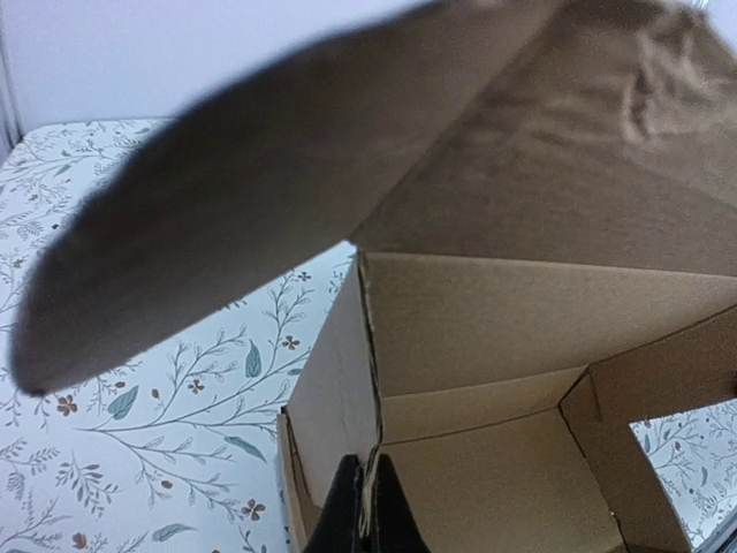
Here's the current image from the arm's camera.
Is the spot at (x=427, y=418) or is the spot at (x=230, y=307) the farther one from the camera?
Answer: For the spot at (x=427, y=418) versus the spot at (x=230, y=307), the deeper object is the spot at (x=230, y=307).
From this vantage point, how far off is the spot at (x=335, y=21), in millimeters?
Answer: The spot at (x=335, y=21) has a depth from the camera of 483 mm.
I'm checking: the spot at (x=252, y=459) further than 600 mm from the camera?
Answer: No
How far away does the spot at (x=152, y=123) sit from the point where this was shot, in millimeters?
Answer: From the viewpoint of this photo, the spot at (x=152, y=123) is 509 mm away.
